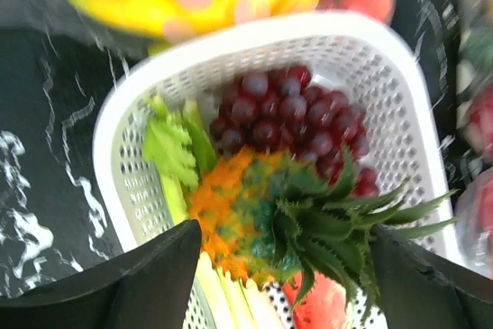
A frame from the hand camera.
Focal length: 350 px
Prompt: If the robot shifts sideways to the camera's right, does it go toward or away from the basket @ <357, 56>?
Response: toward

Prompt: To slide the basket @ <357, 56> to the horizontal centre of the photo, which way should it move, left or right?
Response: left

